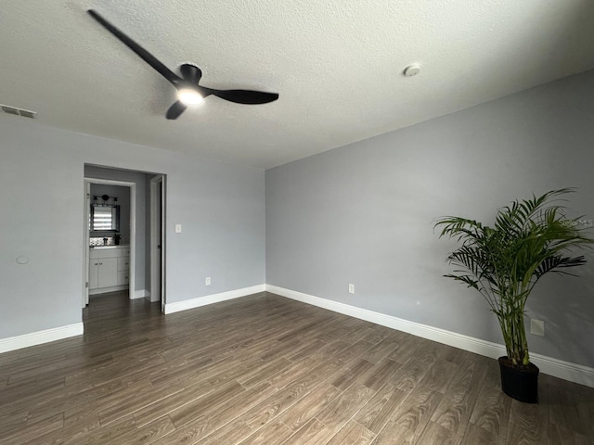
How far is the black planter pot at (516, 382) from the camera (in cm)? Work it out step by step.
Edges: (529, 362), (530, 403)
Real size ≈ 29.9 cm
Size in pixels = √((530 − 529)² + (403 − 362)²) = 41 px
Focal length ≈ 240 px
Depth = focal length × real size / size in pixels = 240 × 29.9 / 41 = 175.0 cm
